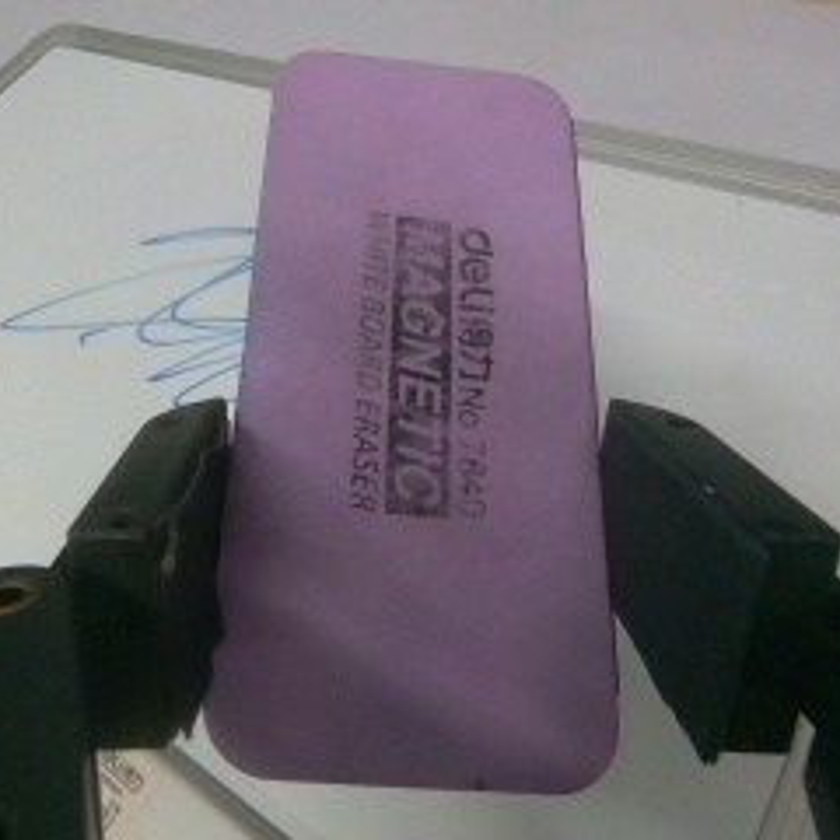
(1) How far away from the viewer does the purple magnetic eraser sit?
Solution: Looks like 0.085 meters.
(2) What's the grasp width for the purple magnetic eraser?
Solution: My estimate is 0.044 meters.
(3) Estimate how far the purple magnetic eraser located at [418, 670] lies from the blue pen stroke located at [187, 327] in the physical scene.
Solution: It comes to 0.207 meters.
